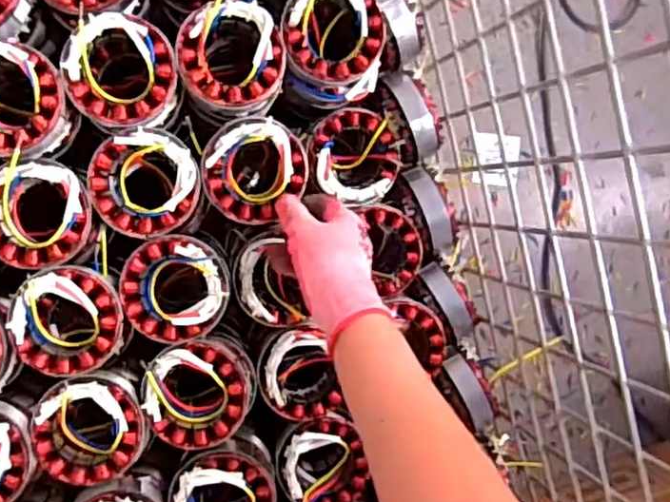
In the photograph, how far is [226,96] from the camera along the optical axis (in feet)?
1.772

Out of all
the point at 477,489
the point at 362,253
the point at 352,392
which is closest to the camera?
the point at 477,489

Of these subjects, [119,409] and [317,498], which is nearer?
[119,409]

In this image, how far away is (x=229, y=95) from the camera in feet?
1.770

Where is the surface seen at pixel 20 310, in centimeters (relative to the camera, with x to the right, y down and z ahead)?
(-24.6, 4.7, 51.1)

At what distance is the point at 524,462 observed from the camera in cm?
65.6

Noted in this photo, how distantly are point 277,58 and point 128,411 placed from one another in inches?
12.15

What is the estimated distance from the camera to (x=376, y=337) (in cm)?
43.0

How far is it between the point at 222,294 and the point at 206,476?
14.8cm

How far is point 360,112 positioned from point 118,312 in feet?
0.908

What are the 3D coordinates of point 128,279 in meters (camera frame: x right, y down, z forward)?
(-0.169, 0.023, 0.541)

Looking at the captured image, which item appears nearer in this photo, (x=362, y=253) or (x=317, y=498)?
(x=362, y=253)

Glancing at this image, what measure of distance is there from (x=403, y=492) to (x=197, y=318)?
0.229 m

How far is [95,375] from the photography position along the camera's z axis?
1.799 feet

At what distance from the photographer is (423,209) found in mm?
626

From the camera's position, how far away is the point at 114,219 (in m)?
0.533

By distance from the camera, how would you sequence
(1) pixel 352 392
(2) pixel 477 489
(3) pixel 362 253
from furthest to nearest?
(3) pixel 362 253
(1) pixel 352 392
(2) pixel 477 489

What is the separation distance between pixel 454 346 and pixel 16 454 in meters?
0.394

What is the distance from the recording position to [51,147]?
0.539m

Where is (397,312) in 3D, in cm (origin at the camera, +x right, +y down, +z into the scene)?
(5.7, 5.6, 62.2)

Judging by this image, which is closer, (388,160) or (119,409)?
(119,409)

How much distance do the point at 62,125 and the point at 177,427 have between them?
26.5 centimetres

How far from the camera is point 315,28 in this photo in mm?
598
